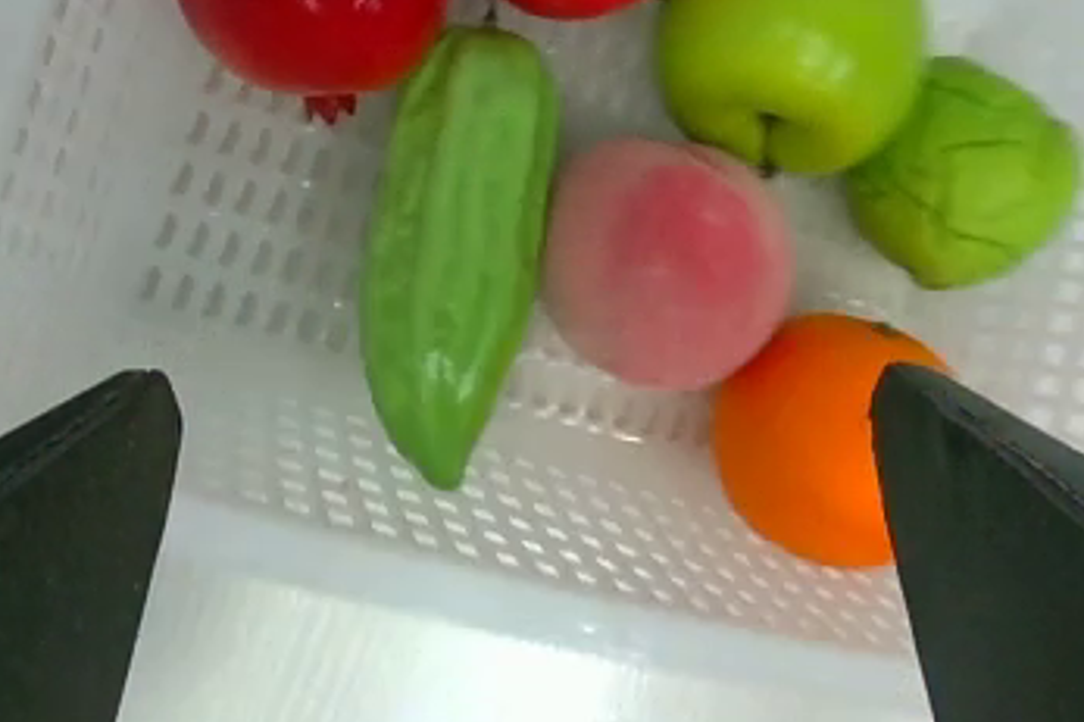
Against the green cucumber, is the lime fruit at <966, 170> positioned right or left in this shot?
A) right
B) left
A

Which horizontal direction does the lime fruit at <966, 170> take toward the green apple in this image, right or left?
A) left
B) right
A

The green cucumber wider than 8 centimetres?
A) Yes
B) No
B

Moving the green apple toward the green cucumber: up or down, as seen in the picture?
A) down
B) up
A

